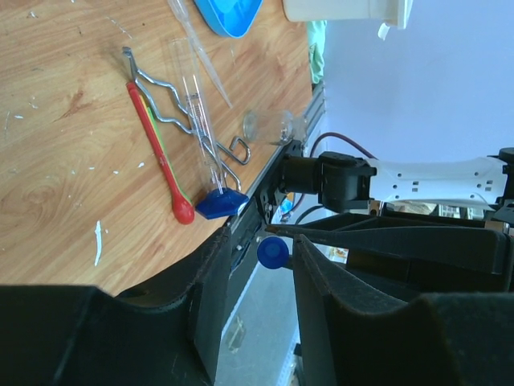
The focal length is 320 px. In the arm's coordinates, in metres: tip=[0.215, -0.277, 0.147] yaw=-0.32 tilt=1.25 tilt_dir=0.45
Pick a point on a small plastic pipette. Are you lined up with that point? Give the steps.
Small plastic pipette: pixel (182, 16)
Where the gripper would land, going straight down: (70, 205)
Gap right in the picture: about 0.110 m
Gap up in the picture: about 0.158 m
Picture right, in the arm's axes = (cos(yaw), sin(yaw)) = (cos(-0.32), sin(-0.32)) = (0.949, -0.315)
Picture up, in the arm's axes = (-sin(yaw), cos(yaw)) = (0.315, 0.949)
Move = gap right * picture right + gap up * picture up = 0.110 * (0.949, -0.315) + 0.158 * (0.315, 0.949) = (0.154, 0.115) m
New position = tip + move = (0.215, -0.277) + (0.154, 0.115) = (0.369, -0.162) m
Distance to move = sqrt(0.154^2 + 0.115^2) = 0.192 m
Lined up (within 0.02 m)? 0.192 >= 0.02, so no
